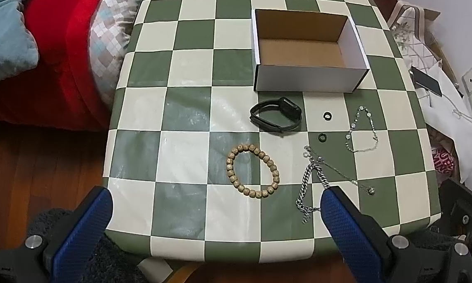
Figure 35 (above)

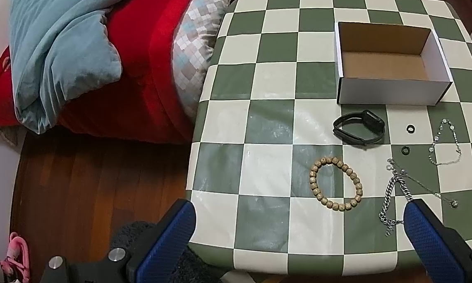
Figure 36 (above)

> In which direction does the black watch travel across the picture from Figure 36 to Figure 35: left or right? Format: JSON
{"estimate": "left"}
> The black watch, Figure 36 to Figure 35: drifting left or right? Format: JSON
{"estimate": "left"}
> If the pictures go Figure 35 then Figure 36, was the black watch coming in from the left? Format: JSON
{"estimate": "yes"}
